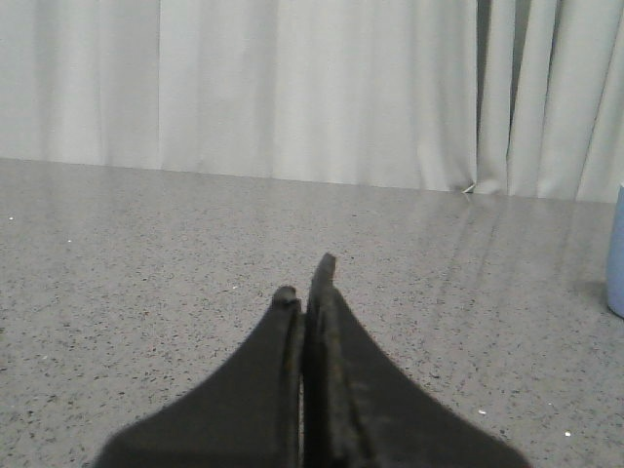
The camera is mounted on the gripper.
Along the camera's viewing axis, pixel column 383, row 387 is 7.4 centimeters out.
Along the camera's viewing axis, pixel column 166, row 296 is 36.9 centimeters out.
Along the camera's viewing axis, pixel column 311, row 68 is 74.9 centimeters out.
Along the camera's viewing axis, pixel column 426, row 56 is 74.1 centimeters out.
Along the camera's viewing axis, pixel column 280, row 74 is 75.1 centimeters out.
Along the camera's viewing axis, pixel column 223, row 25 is 72.5 centimeters out.
